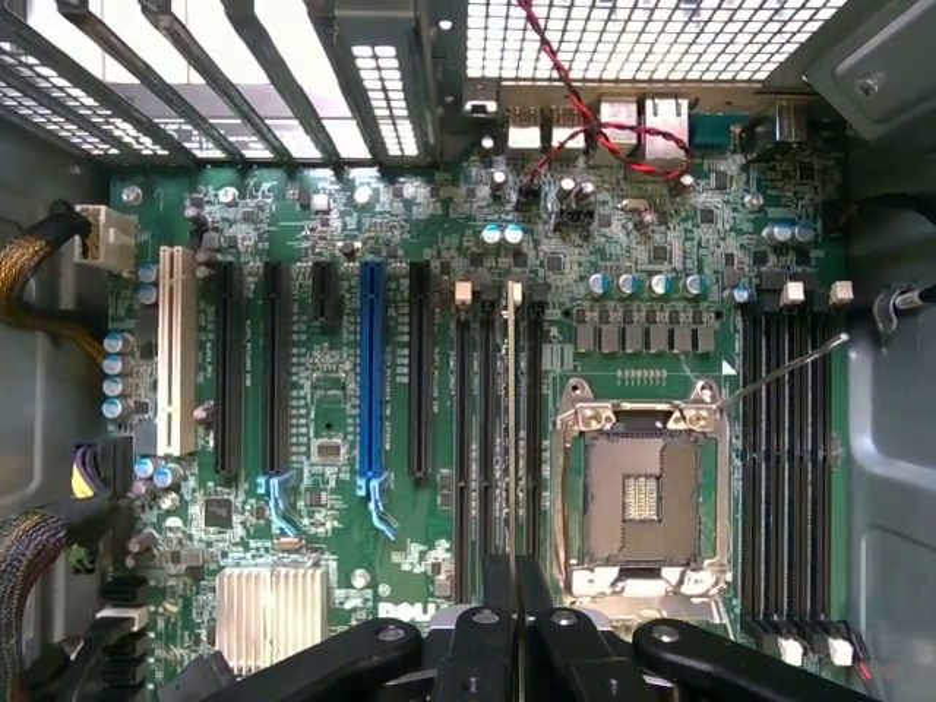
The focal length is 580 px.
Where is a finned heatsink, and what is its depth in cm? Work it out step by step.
Location: (271, 606)
Edges: (217, 619), (326, 619)
Size in the image = 326 - 217 = 109 px
Real size ~ 4.6 cm
Depth = focal length * real size / size in the image = 580 * 4.6 / 109 = 24.5 cm
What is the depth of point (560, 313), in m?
0.25
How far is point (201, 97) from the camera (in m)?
0.19
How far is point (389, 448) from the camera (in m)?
0.25
